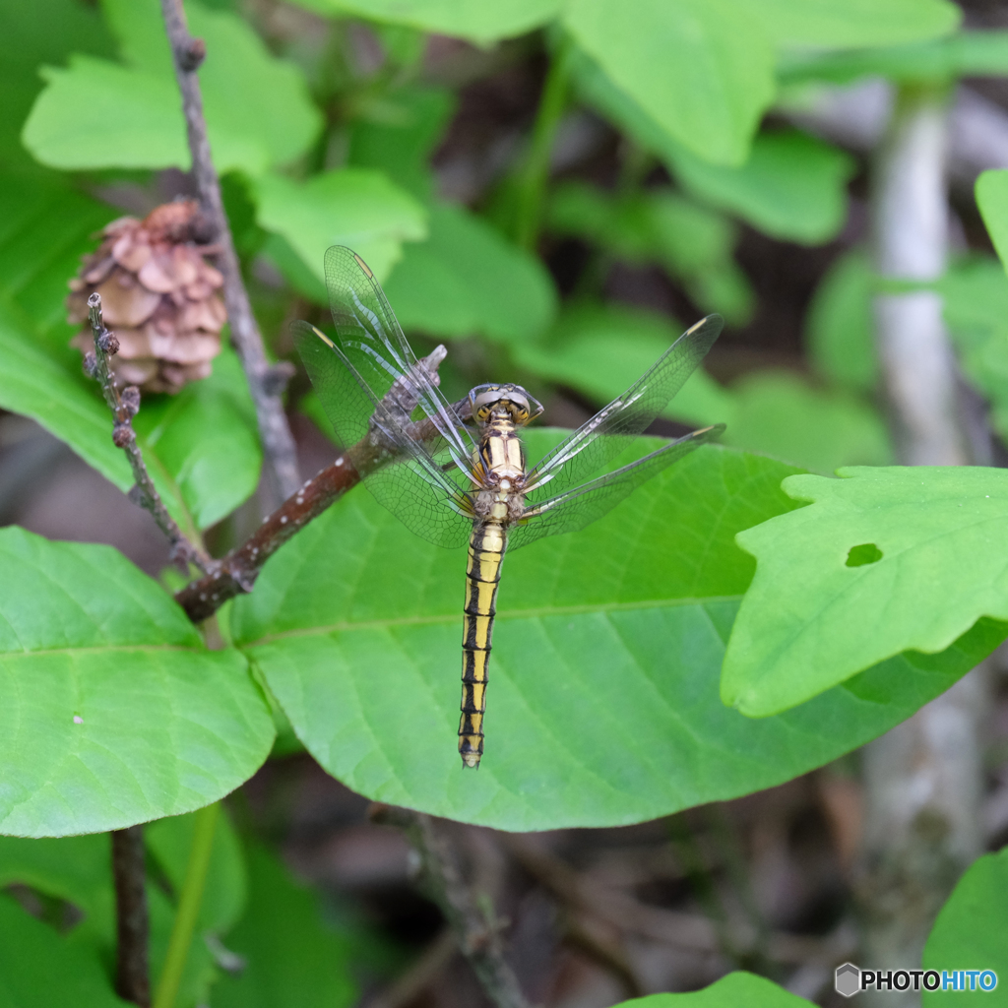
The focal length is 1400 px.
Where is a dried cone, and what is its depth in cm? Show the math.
Location: (154, 297)
Endpoints: (148, 217), (163, 390)
Size in the image = √((163 - 148)² + (390 - 217)²) = 174 px
True size ≈ 2.1 cm
Distance = focal length · true size / size in the image = 1400 · 2.1 / 174 = 16.9 cm
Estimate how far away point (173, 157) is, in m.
0.180
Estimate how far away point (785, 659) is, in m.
0.126
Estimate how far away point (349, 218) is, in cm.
19.1
